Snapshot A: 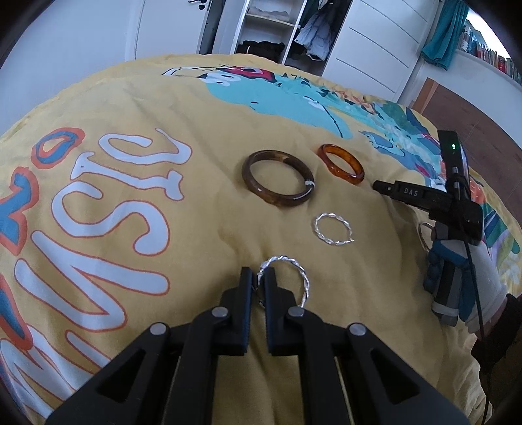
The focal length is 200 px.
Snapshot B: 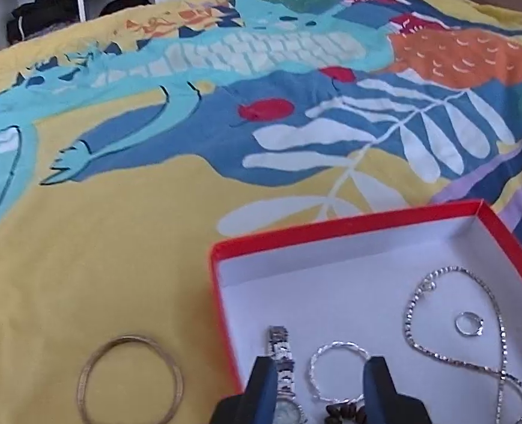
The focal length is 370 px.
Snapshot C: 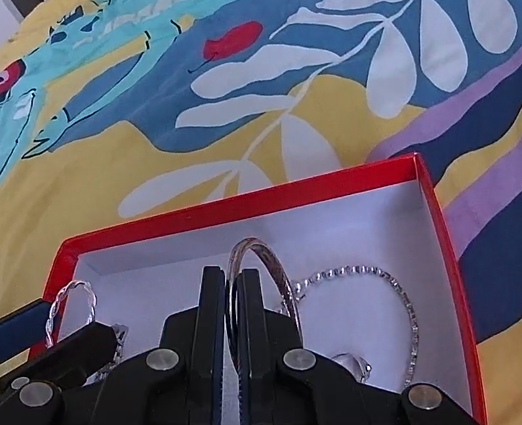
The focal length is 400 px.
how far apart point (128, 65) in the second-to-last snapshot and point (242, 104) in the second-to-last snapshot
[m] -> 0.275 meters
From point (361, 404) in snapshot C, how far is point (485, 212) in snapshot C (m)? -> 0.141 meters
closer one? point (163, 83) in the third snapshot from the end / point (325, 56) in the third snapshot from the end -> Point (163, 83) in the third snapshot from the end
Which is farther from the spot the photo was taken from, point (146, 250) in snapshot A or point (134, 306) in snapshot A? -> Point (146, 250) in snapshot A
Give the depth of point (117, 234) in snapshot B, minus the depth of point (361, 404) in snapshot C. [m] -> 0.210 meters
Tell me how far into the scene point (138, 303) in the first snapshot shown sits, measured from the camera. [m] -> 0.088 meters
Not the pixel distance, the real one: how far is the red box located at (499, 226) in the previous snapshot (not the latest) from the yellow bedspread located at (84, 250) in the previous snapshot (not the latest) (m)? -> 0.316 meters
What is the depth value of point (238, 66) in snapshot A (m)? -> 0.570 meters
